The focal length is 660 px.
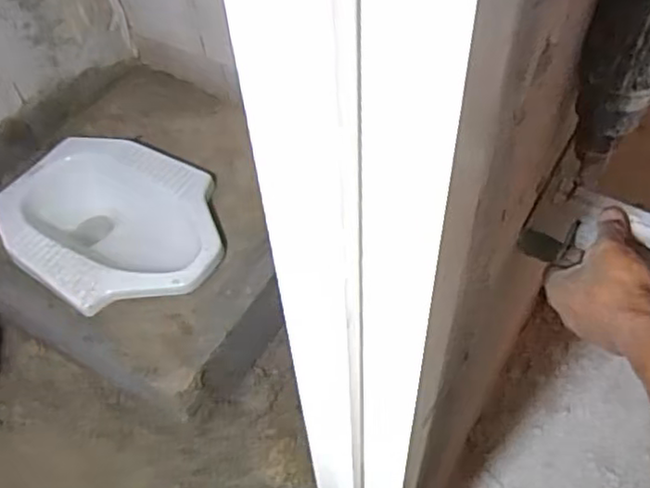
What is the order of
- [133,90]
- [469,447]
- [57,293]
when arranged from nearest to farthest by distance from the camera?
[469,447] < [57,293] < [133,90]

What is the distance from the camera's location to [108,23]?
5.214 ft

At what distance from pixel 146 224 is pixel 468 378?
758 millimetres

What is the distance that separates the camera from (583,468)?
1.125 m

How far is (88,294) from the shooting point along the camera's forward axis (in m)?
1.250

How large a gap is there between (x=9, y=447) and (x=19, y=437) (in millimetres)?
26

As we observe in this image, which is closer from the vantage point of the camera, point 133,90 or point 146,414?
point 146,414

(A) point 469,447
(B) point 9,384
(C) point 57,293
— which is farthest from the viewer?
(B) point 9,384

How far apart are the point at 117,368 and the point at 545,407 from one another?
0.783 metres

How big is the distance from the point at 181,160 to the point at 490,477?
0.905 metres

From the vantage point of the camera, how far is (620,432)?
1.148 metres

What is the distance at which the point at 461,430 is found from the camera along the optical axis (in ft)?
3.736

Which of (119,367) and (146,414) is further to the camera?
(146,414)

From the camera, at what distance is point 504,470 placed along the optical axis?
1.129 m

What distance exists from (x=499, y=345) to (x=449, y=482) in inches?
9.73

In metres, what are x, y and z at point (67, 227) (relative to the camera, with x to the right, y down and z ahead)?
(-0.600, -0.038, 1.528)

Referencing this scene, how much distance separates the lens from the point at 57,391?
140.4cm

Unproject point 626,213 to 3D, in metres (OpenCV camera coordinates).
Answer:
(0.238, -0.024, 0.519)

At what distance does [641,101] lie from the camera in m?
0.408

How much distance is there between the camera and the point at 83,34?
1568 mm

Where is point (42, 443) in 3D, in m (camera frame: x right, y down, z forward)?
(-0.573, 0.403, 1.330)

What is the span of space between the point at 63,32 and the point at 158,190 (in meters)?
0.440

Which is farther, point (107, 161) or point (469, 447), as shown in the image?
point (107, 161)
